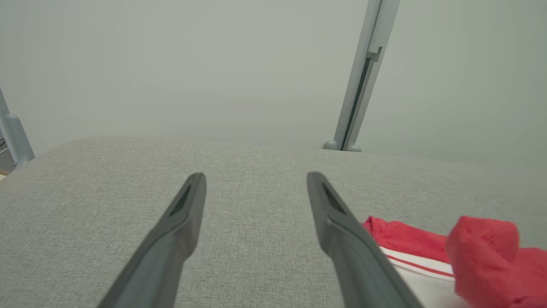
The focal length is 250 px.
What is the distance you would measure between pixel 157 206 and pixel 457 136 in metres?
0.818

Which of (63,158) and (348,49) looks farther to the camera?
(348,49)

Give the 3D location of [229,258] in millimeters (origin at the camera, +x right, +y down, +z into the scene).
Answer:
(-37, 89, 212)

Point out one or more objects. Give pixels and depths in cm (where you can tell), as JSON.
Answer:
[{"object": "post", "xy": [364, 67], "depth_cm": 67.2}, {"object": "garment", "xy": [486, 260]}]

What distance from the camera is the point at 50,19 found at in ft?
1.970

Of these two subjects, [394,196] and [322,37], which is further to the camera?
[322,37]

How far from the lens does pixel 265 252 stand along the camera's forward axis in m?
0.221

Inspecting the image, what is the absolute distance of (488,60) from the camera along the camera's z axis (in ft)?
2.101

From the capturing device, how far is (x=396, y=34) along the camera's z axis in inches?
24.42

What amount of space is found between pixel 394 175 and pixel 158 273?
367 millimetres

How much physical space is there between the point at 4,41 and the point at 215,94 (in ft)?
1.893

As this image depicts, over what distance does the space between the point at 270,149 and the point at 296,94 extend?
0.336 meters

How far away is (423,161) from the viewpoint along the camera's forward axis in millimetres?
433

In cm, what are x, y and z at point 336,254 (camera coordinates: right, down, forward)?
(1.9, 3.0, 7.7)

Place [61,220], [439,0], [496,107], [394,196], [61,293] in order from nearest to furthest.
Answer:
[61,293]
[61,220]
[394,196]
[439,0]
[496,107]

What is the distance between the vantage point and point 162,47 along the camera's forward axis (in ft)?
2.107

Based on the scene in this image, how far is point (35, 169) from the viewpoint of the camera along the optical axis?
314mm

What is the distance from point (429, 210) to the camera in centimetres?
29.7
